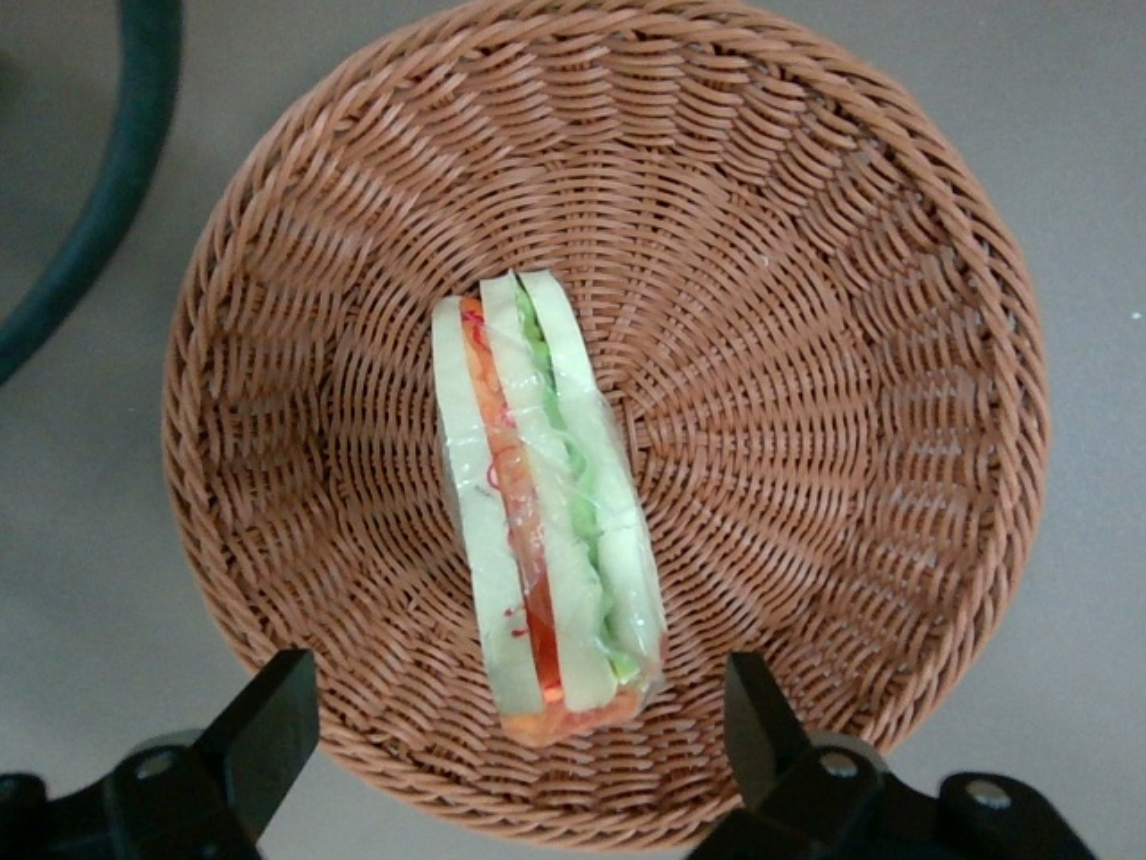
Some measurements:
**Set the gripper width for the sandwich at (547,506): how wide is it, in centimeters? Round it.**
5 cm

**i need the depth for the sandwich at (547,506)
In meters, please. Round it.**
0.19 m

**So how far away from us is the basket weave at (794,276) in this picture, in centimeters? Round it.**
26 cm

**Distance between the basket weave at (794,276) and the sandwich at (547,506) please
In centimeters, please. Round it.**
14 cm

